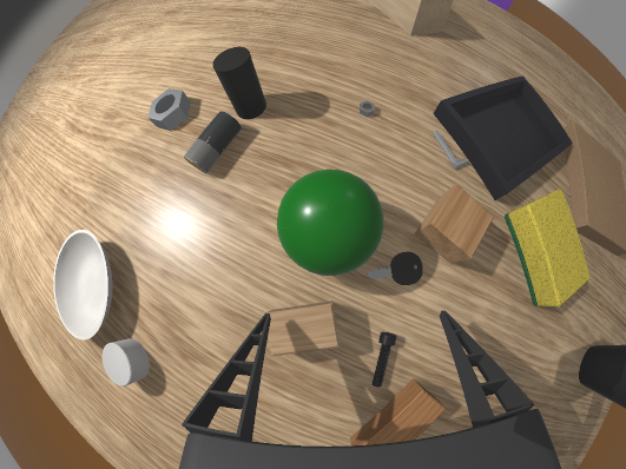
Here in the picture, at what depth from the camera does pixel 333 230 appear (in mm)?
129

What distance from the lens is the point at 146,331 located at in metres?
0.189

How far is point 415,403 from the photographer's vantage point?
0.141 metres

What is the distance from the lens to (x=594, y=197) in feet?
0.524

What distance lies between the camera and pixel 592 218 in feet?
0.511

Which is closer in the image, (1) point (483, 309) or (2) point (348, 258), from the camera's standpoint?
(2) point (348, 258)

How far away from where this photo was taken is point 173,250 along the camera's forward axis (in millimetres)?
201

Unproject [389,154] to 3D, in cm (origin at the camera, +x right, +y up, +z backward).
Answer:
(6.3, 6.8, -20.5)

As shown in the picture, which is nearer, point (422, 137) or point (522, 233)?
point (522, 233)

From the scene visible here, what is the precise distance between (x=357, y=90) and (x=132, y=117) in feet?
0.846

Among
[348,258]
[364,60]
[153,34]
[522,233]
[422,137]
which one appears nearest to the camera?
[348,258]

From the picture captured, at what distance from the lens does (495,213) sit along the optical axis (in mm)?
189

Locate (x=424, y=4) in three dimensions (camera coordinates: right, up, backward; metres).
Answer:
(0.116, 0.259, -0.188)

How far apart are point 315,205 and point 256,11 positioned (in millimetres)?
336

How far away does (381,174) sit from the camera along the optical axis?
20.2cm

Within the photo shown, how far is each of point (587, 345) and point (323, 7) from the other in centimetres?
53.1

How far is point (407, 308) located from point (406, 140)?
0.462 feet

